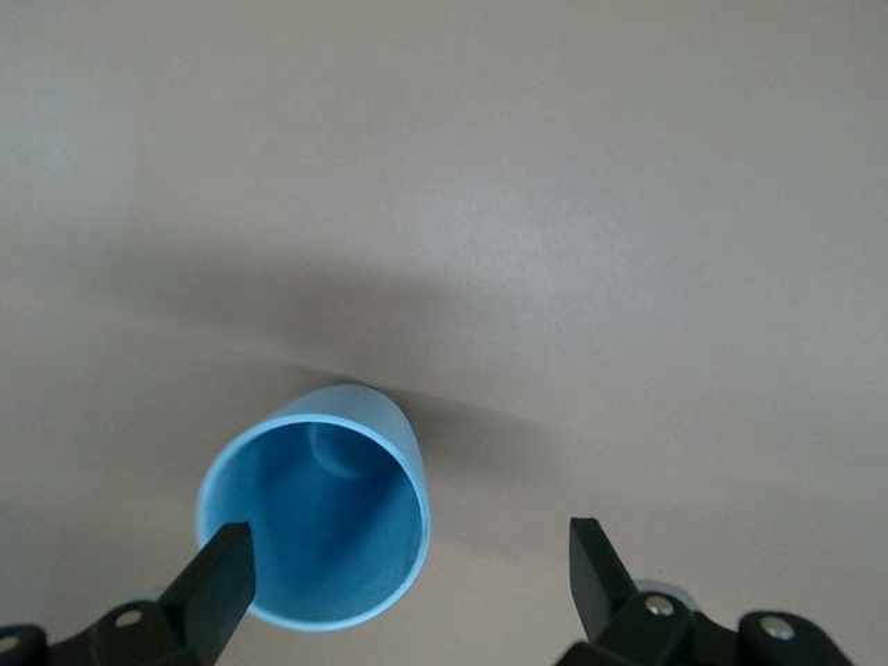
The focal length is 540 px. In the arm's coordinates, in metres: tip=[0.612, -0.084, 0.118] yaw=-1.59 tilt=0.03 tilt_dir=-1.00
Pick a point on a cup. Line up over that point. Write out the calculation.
Cup: at (325, 479)
Spot straight below the gripper: (413, 505)
Error right in the image ~ -0.050 m
Error up in the image ~ -0.025 m (measured parallel to the ground, though from here the point appears above the landing spot)
Image right, in the arm's axes = (cos(yaw), sin(yaw)) = (cos(-1.59), sin(-1.59)) = (-0.019, -1.000)
Image up, in the arm's axes = (-sin(yaw), cos(yaw)) = (1.000, -0.019)
Move = error right * image right + error up * image up = -0.050 * (-0.019, -1.000) + (-0.025) * (1.000, -0.019) = (-0.024, 0.050) m
Goal = tip + move = (0.612, -0.084) + (-0.024, 0.050) = (0.588, -0.034) m
Length of the move = sqrt((-0.024)**2 + 0.050**2) = 0.055 m
Lined up already (within 0.02 m)? 0.055 >= 0.02, so no
